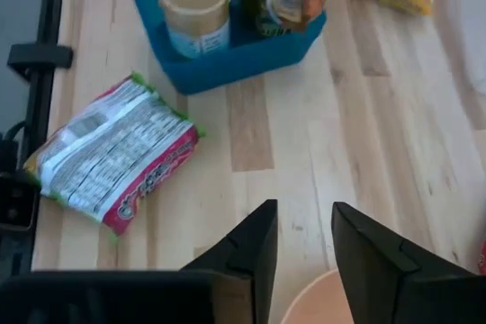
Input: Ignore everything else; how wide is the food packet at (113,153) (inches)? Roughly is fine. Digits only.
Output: 5
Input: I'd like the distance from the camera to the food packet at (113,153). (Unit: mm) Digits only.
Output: 256
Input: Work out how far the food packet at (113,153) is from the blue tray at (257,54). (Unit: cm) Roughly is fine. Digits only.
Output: 17
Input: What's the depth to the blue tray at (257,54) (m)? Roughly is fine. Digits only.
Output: 0.31
